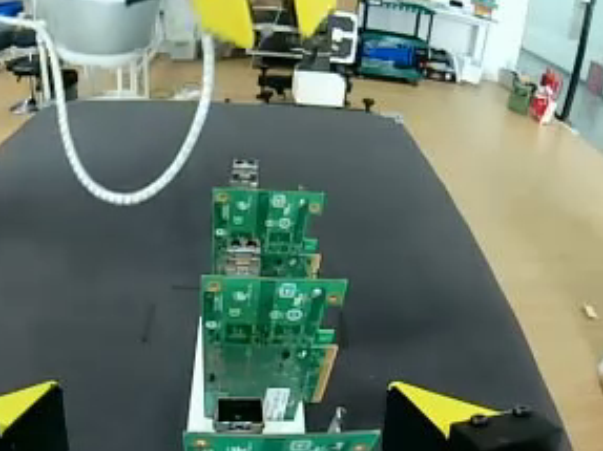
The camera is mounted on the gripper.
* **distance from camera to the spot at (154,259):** 42 centimetres.
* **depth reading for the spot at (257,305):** 20 centimetres.
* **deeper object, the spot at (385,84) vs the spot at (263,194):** The spot at (385,84).
